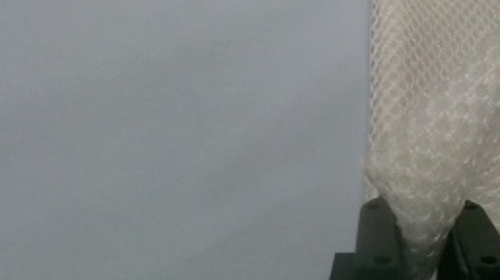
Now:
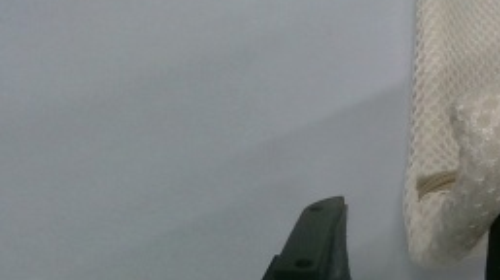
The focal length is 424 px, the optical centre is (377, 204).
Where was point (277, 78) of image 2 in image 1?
[201, 43]
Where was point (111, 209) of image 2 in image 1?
[6, 198]
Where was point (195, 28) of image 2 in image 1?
out of view
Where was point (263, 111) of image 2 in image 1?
[185, 81]
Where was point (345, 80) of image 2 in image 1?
[279, 42]
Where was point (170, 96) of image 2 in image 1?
[76, 68]
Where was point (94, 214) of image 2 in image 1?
out of view
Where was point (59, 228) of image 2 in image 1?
out of view
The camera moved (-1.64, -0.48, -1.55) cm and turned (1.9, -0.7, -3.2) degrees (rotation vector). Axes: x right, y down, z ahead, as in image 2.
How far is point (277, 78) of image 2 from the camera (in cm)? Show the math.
Match in image 1: (201, 43)
Lens distortion: small
Without the rotation = (201, 43) rotated by (-1.9, 0.7, 3.2) degrees = (218, 50)
Shift in x = 218 - 277 = -59 px
Pixels from centre = 218 - 377 = -159 px
Depth = (focal length * move right - pixels from centre * move ahead) / shift = (424 * (-1.64) - (-159) * (-1.55)) / (-59) = (-695.36 - 246.45) / (-59) = -941.81 / (-59) = 16.0 cm
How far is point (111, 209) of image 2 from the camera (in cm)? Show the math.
Match in image 1: (6, 198)
Lens distortion: small
Without the rotation = (6, 198) rotated by (-1.9, 0.7, 3.2) degrees = (16, 192)
Shift in x = 16 - 111 = -95 px
Pixels from centre = 16 - 377 = -361 px
Depth = (focal length * move right - pixels from centre * move ahead) / shift = (424 * (-1.64) - (-361) * (-1.55)) / (-95) = (-695.36 - 559.55) / (-95) = -1254.91 / (-95) = 13.2 cm
